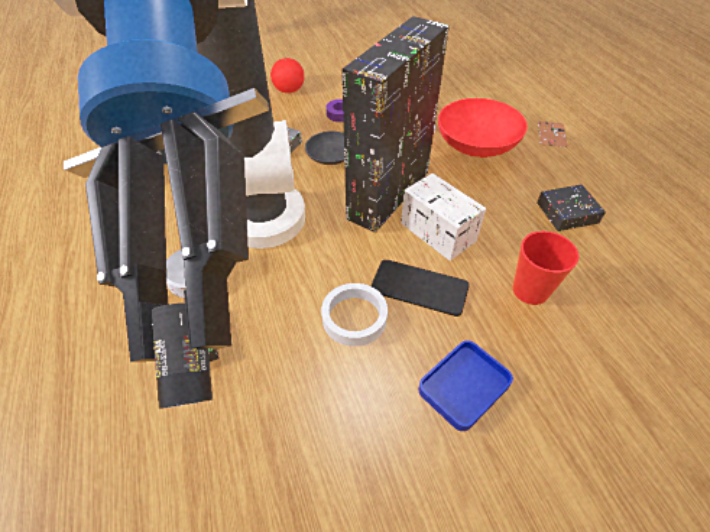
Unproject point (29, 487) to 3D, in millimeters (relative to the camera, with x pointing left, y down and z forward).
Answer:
(386, 264, 540)

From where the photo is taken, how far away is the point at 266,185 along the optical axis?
705mm

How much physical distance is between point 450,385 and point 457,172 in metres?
0.46

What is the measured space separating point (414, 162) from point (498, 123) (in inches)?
11.22

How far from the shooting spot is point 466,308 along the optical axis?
70.4 cm

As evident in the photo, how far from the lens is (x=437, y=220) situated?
0.73 metres

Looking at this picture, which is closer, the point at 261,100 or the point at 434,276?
the point at 261,100

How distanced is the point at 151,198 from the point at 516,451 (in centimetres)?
51.2

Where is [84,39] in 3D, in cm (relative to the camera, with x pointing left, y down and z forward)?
(76.0, -63.5, 130.0)

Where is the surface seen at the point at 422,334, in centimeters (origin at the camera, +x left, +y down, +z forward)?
(-9.9, 10.0, 67.4)

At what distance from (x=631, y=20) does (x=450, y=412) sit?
133.5 cm

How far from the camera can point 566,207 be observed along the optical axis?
804 mm

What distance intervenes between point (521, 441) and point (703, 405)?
0.820 ft

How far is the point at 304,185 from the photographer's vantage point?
0.89 metres

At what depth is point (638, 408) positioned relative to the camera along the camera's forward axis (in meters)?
0.60

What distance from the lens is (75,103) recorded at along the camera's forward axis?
108.7 centimetres

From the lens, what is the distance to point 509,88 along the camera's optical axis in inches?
43.71

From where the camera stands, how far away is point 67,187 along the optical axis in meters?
0.89

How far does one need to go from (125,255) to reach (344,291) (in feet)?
1.55
